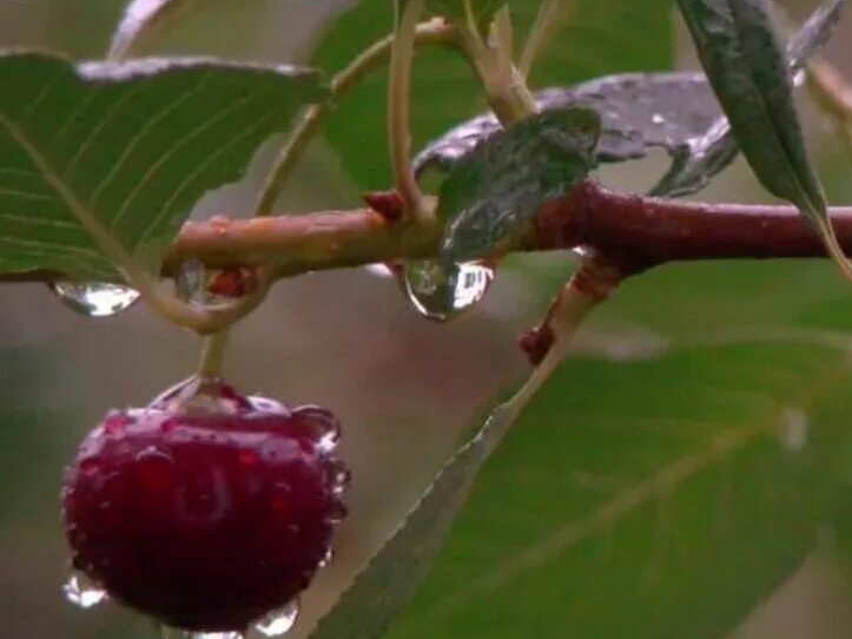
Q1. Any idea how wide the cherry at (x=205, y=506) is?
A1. 1.9 cm

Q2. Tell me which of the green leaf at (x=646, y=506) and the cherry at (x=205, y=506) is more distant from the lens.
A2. the green leaf

